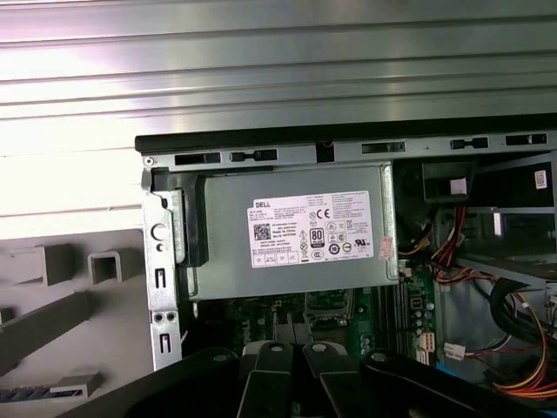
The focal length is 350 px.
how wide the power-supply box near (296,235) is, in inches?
Approximately 3.0 in.
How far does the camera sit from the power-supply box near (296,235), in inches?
Around 8.5 in.
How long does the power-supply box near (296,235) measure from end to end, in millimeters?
It's 117 mm long.
